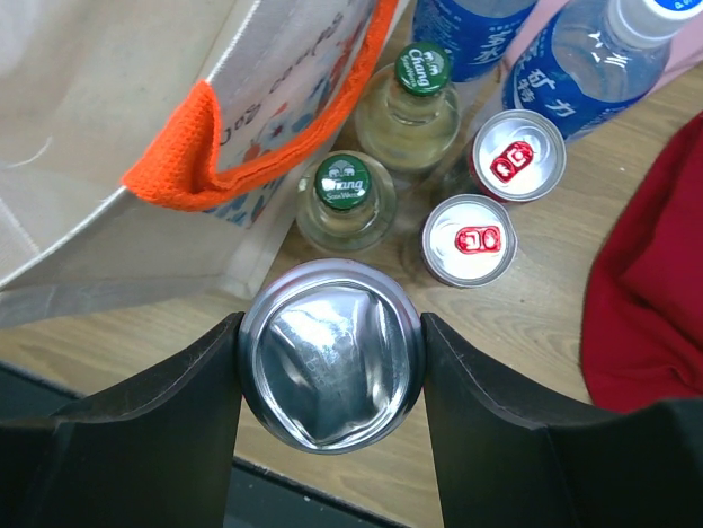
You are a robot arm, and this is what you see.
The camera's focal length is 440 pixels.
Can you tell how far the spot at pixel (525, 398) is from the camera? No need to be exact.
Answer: 8 centimeters
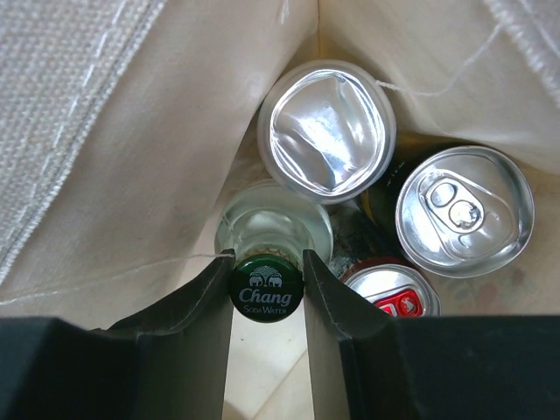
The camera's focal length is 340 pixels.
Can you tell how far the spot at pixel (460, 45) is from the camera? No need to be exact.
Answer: 6 centimeters
